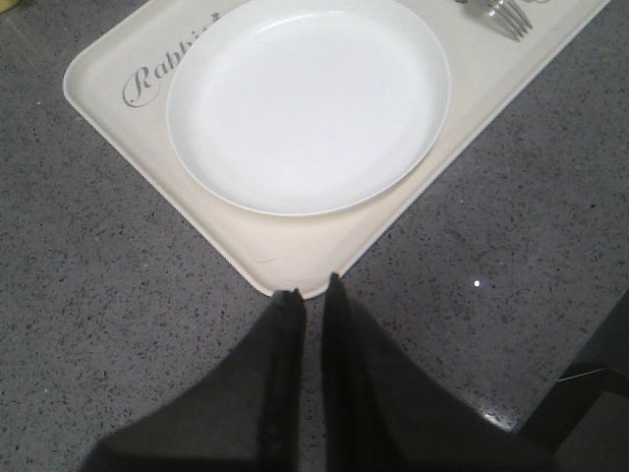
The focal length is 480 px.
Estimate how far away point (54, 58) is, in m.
0.389
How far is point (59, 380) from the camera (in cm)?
27.4
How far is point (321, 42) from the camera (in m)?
0.352
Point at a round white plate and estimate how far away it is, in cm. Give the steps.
Location: (307, 103)
Opposite edges: (167, 107), (446, 107)
Span in the image = 446 − 167 = 279 px
Real span ≈ 18.2 cm
Distance = focal length × real span ÷ span in the image = 480 × 18.2 ÷ 279 = 31.3 cm
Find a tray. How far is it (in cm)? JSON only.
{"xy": [116, 83], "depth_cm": 36.6}
